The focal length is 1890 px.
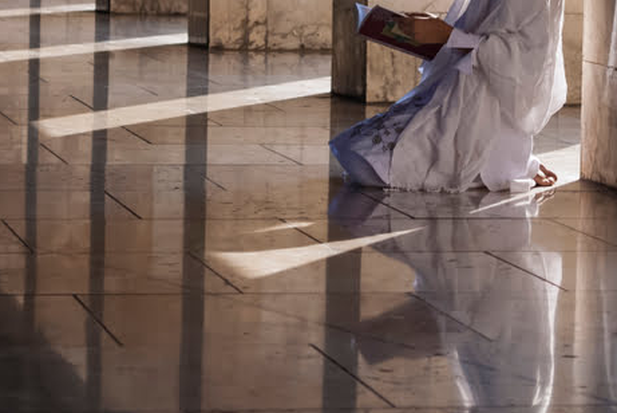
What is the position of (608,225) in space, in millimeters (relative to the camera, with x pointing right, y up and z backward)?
(1329, -88, -8313)

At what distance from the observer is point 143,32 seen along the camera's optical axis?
1969 centimetres

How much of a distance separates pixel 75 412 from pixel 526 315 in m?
1.90

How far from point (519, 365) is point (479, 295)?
1.06m

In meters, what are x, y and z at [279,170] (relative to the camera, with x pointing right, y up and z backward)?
(-0.15, 0.18, -9.82)

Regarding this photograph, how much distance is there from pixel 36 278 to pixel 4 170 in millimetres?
2705

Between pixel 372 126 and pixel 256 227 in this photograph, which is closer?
pixel 256 227

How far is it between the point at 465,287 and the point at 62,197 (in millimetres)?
2503

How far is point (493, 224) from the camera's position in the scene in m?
8.29

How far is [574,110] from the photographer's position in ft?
44.3

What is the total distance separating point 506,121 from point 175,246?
8.11 feet

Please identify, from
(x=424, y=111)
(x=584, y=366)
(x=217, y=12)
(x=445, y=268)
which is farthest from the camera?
(x=217, y=12)

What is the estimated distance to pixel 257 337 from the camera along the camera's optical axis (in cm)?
591

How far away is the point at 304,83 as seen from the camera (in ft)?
48.3

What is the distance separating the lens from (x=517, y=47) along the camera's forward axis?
30.5ft

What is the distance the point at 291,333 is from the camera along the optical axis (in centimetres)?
599

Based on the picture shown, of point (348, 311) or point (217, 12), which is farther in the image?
point (217, 12)

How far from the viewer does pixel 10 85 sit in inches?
537

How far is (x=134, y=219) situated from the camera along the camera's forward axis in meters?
8.12

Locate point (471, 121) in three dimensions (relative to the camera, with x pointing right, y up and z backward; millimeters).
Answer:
(809, 421, -9332)

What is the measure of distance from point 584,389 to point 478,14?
449cm

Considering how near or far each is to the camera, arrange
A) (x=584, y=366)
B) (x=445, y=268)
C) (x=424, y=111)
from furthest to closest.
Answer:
(x=424, y=111)
(x=445, y=268)
(x=584, y=366)
